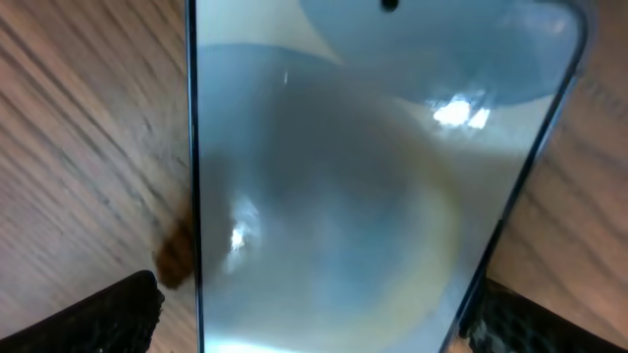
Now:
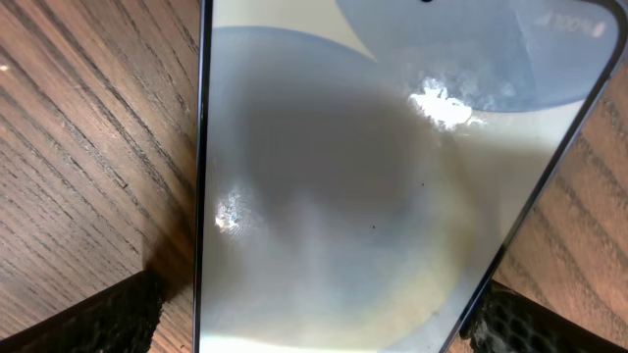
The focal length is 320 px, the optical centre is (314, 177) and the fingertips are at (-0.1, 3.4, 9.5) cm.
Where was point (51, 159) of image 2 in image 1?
[42, 181]
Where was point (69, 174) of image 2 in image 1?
[58, 193]
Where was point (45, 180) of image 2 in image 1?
[38, 200]
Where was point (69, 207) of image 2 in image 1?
[60, 222]
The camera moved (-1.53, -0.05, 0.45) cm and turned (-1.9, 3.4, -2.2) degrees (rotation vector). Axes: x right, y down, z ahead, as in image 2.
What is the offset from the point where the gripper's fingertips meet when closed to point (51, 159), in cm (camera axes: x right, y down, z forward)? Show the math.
Same point in image 1: (42, 181)
Lens distortion: small
Without the rotation = (42, 181) rotated by (1.9, -3.4, 2.2) degrees = (8, 159)
Disparity in x = 8 - 51 = -43 px
Pixels from centre = 8 - 314 = -306 px
Depth = (focal length · move right - pixels from centre · move ahead) / disparity = (320 · (-1.53) - (-306) · 0.45) / (-43) = (-489.6 - (-137.7)) / (-43) = -351.9 / (-43) = 8.2 cm
Right of the camera = (x - centre x) · depth / focal length = (51 - 314) · 8.2 / 320 = -6.7 cm
Down from the camera = (y - centre y) · depth / focal length = (159 - 177) · 8.2 / 320 = -0.5 cm
Offset = (right, down, depth) - fingertips = (-6.7, -0.5, 8.2) - (-0.1, 3.4, 9.5) = (-6.6, -3.9, -1.3) cm
Between the fingers? no
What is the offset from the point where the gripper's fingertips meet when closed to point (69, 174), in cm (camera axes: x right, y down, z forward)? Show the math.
Same point in image 1: (58, 193)
Lens distortion: small
Without the rotation = (58, 193) rotated by (1.9, -3.4, 2.2) degrees = (25, 172)
Disparity in x = 25 - 69 = -44 px
Pixels from centre = 25 - 314 = -289 px
Depth = (focal length · move right - pixels from centre · move ahead) / disparity = (320 · (-1.53) - (-289) · 0.45) / (-44) = (-489.6 - (-130.05)) / (-44) = -359.55 / (-44) = 8.2 cm
Right of the camera = (x - centre x) · depth / focal length = (69 - 314) · 8.2 / 320 = -6.3 cm
Down from the camera = (y - centre y) · depth / focal length = (174 - 177) · 8.2 / 320 = -0.1 cm
Offset = (right, down, depth) - fingertips = (-6.3, -0.1, 8.2) - (-0.1, 3.4, 9.5) = (-6.2, -3.5, -1.3) cm
Between the fingers? no
